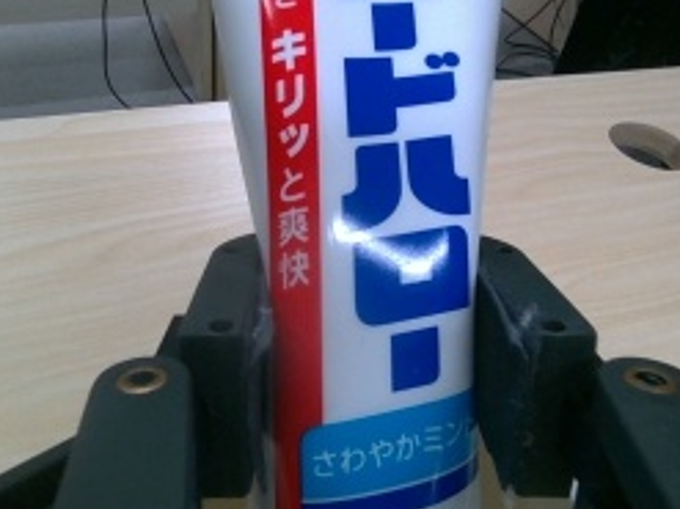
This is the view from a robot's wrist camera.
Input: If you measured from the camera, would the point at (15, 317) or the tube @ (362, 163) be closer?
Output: the tube @ (362, 163)
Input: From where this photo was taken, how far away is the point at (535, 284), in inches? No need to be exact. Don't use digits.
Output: four inches
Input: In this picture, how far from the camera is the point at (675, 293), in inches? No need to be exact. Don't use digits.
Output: eleven inches
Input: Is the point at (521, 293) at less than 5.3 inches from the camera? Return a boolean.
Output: true
